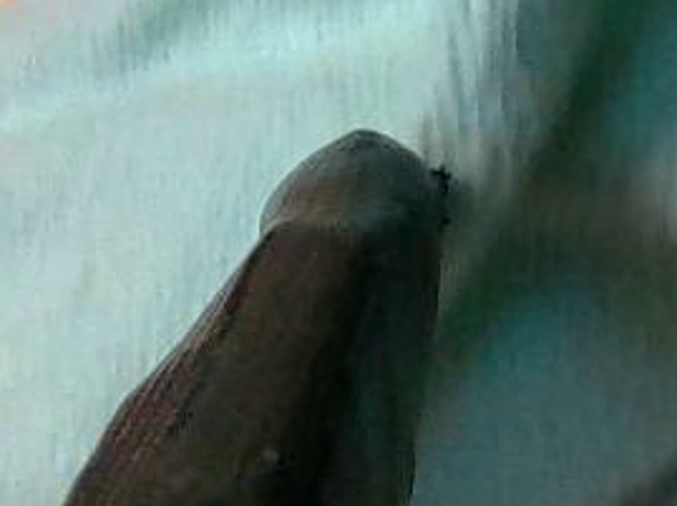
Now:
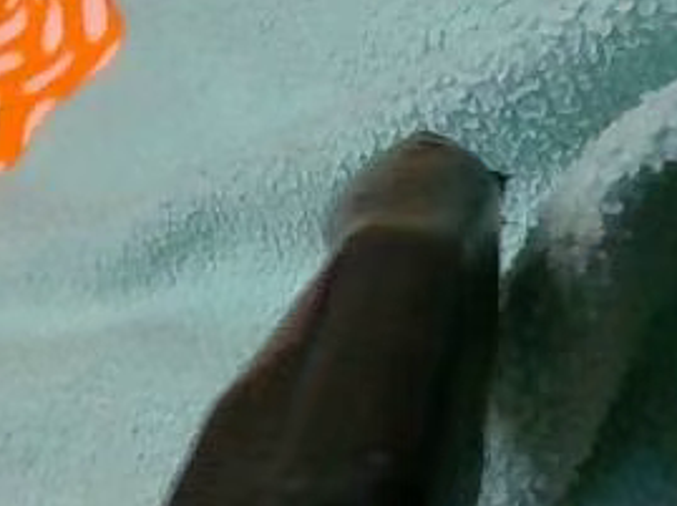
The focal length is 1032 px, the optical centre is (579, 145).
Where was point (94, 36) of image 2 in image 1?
out of view
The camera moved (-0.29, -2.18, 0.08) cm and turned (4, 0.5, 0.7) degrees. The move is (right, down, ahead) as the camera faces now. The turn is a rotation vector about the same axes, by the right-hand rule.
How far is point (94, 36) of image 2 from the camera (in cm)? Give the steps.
Same point in image 1: out of view, so can't triangulate
Depth by eye ≈ 24.8 cm
